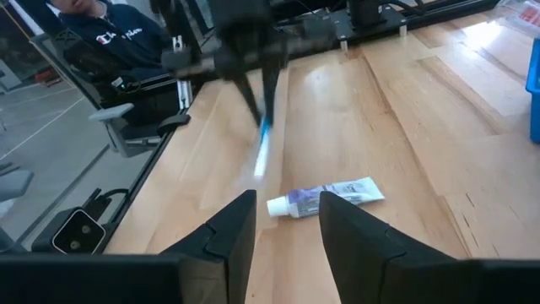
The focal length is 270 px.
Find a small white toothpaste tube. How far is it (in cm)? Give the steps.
Location: (297, 205)
Edges: (267, 208), (378, 189)
Size in the image = √((378 − 267)² + (208 − 189)²) = 113 px
Physical size ≈ 10.1 cm
Distance = focal length × physical size / size in the image = 270 × 10.1 / 113 = 24.1 cm
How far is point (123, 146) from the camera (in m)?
1.454
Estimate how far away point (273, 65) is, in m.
0.285
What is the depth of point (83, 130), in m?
2.878
